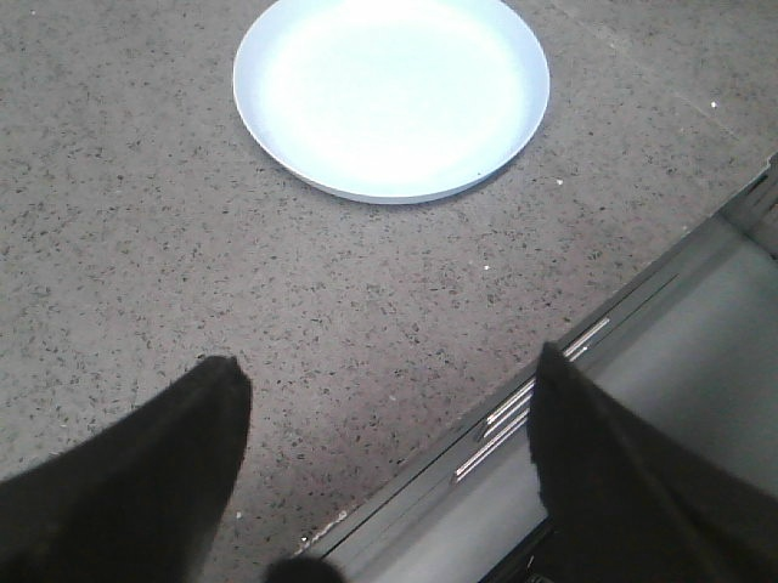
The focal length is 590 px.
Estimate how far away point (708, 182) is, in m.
0.34
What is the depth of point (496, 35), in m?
0.38
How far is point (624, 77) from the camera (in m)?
0.38
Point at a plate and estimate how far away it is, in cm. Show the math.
Location: (395, 102)
Edge pixels: (236, 102), (546, 102)
Size in the image = 546 − 236 = 310 px
Real size ≈ 17.7 cm
Distance = focal length × real size ÷ size in the image = 590 × 17.7 ÷ 310 = 33.7 cm
